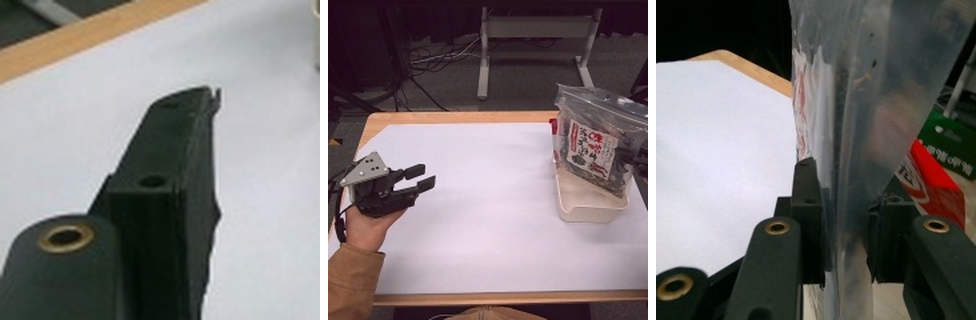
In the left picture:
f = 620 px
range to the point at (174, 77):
18.9 in
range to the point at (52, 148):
16.4 in
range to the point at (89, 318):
2.6 in
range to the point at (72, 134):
16.8 in
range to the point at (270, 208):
14.4 in
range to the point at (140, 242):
3.3 in
